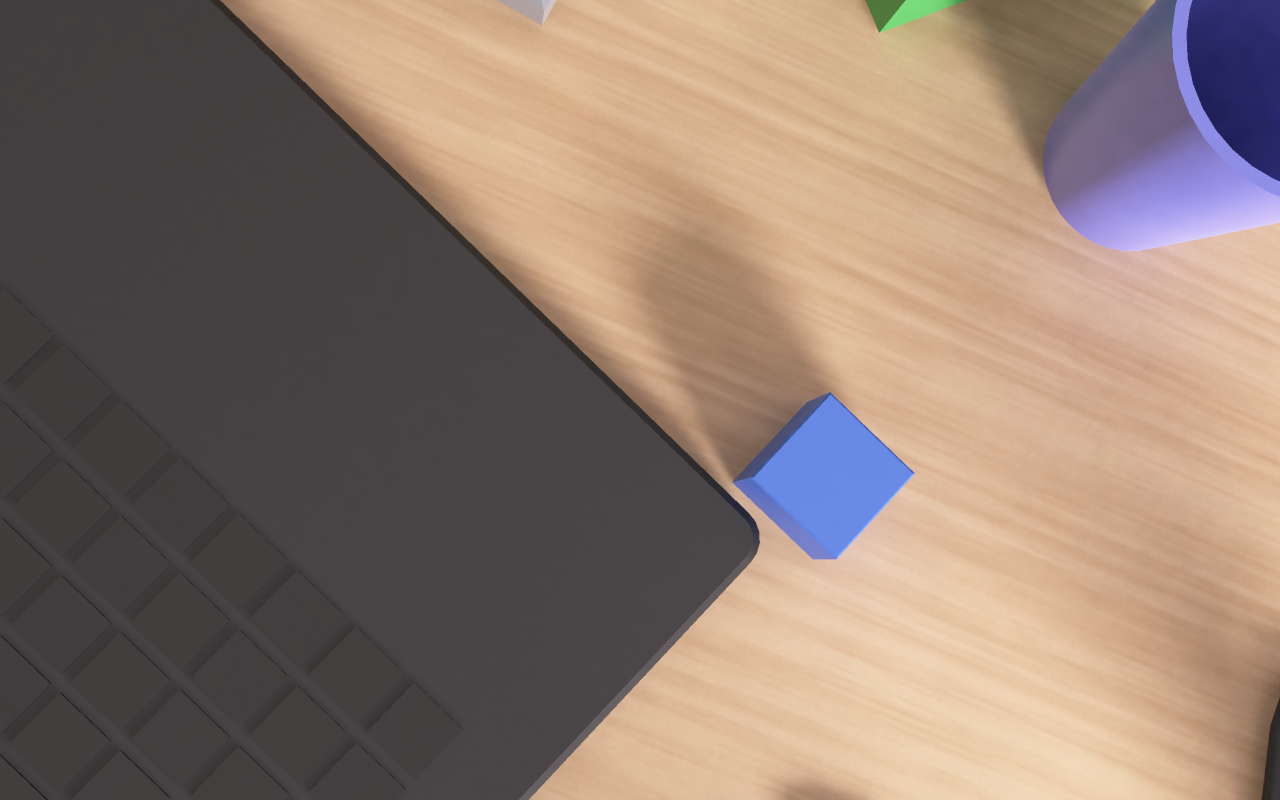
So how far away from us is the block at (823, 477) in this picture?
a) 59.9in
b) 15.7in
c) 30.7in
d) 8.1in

b)

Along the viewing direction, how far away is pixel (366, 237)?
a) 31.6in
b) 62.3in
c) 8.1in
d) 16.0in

d)

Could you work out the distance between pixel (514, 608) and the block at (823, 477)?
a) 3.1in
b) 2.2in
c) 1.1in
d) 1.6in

a)

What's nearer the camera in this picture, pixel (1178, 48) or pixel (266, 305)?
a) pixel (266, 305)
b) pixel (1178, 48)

b)

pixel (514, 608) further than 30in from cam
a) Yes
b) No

b)

